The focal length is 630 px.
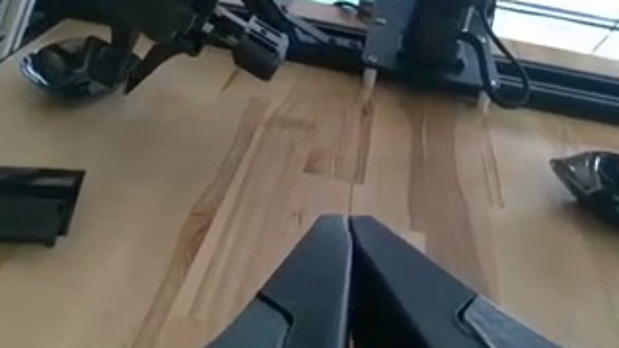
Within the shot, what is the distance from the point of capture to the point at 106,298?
0.326 metres

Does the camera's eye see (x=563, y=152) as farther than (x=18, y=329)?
Yes

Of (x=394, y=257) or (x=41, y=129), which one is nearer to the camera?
(x=394, y=257)

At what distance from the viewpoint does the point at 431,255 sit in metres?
0.396

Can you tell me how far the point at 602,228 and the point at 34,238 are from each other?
0.371 m

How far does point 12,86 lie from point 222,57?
0.188 m

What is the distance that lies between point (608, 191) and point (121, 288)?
1.110 feet

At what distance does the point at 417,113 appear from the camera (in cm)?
55.0

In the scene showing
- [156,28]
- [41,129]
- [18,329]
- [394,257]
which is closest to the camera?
[394,257]

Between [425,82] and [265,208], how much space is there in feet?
0.799

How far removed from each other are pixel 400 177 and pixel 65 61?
0.896ft

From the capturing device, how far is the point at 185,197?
1.334 ft

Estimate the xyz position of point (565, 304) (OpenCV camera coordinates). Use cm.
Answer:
(15.0, 7.6, 37.8)

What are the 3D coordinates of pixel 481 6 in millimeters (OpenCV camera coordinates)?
(159, -155, 576)

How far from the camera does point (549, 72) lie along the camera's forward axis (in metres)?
0.621

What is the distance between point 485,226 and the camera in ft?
1.410

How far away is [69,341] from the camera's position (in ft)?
0.990

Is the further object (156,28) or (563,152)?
(563,152)

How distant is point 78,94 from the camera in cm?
48.0

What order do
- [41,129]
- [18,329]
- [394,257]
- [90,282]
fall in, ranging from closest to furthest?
[394,257] → [18,329] → [90,282] → [41,129]

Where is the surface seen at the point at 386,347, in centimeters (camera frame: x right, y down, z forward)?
(0.9, 2.1, 7.9)

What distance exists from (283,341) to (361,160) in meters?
0.413

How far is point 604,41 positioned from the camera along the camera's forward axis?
10.148 feet
